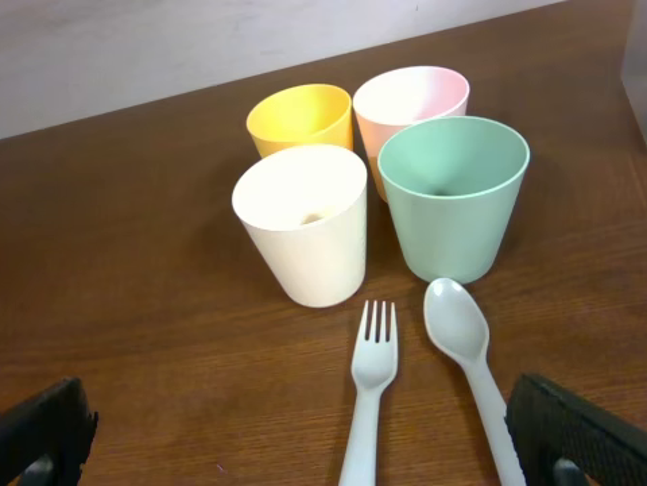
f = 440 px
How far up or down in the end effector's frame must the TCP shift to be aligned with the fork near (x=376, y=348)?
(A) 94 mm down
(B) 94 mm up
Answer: (A) 94 mm down
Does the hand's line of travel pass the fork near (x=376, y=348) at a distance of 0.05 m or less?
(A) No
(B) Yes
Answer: (A) No
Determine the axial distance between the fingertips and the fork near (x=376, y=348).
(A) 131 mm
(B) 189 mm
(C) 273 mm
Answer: (A) 131 mm
